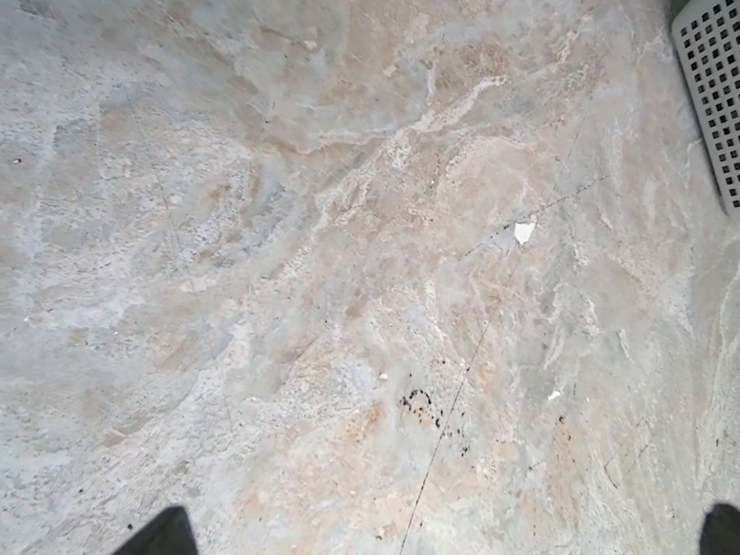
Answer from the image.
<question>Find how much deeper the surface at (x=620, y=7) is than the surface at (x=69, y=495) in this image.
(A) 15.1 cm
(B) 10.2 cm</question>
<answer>A</answer>
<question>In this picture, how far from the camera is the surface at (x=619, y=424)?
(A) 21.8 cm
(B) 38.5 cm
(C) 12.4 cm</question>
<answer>B</answer>
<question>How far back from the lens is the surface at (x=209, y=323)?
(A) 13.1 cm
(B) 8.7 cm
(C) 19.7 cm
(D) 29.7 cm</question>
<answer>D</answer>
